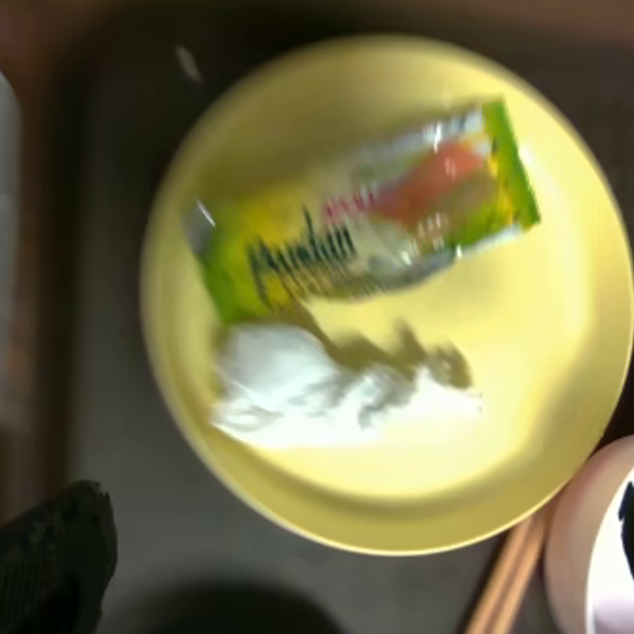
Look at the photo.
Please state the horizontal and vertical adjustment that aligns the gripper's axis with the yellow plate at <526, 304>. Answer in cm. 7 cm right and 4 cm down
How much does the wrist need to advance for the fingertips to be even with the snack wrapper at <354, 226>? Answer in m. 0.15 m
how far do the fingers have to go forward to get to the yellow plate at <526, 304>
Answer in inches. 6 in
